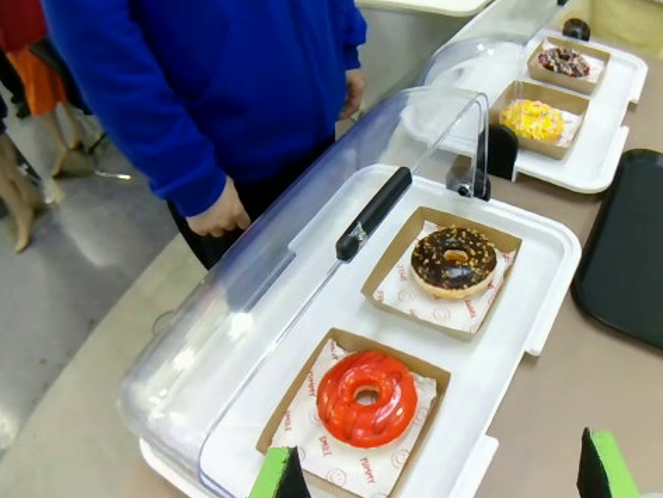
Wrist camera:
is the donut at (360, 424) less than 0.039 metres across nope
what's the camera-frame offset from the paper at (369, 473) to the donut at (360, 424) (left/right, up/down, forward/back)? Report lengths in m. Round it. left: 0.01, up: 0.05, back: 0.01
